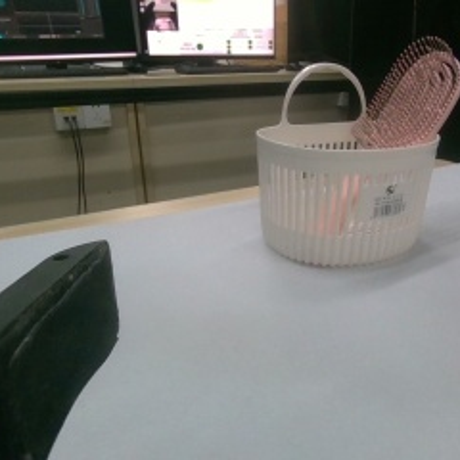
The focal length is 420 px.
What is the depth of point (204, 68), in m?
1.643
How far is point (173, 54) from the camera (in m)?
1.724
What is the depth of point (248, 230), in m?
0.411
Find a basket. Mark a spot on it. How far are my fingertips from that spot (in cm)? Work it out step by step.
Where the fingertips would meet: at (302, 257), depth ≈ 11.4 cm
Basket: at (344, 192), depth ≈ 31.3 cm
Forward = object depth - fingertip depth = 31.3 - 11.4 = 19.9 cm
Right of the fingertips ≈ 4.8 cm
Down from the fingertips ≈ -3.6 cm
Total distance = sqrt(forward^2 + right^2 + down^2) = sqrt(19.9^2 + 4.8^2 + (-3.6)^2) = 20.8 cm
